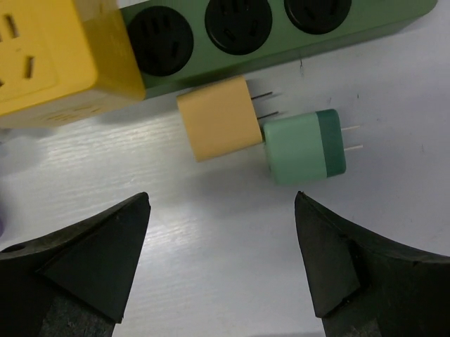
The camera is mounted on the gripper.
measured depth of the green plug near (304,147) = 16 cm
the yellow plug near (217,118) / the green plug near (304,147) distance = 5 cm
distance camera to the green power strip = 15 cm
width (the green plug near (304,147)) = 5 cm
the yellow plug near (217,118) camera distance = 16 cm
